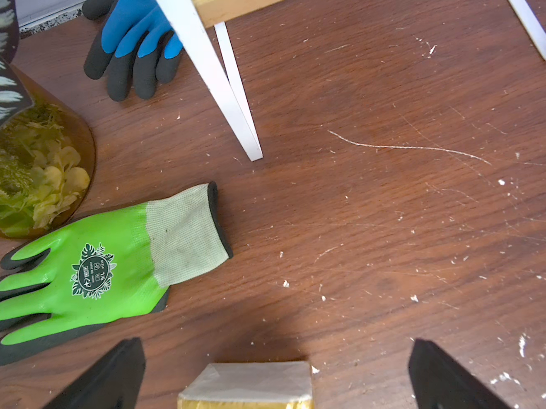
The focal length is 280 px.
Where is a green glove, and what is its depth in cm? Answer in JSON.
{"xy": [97, 273], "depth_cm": 24.6}
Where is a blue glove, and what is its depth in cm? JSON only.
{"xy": [135, 37], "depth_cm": 28.2}
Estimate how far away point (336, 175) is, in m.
0.255
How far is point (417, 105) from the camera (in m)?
0.261
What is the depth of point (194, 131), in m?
0.282
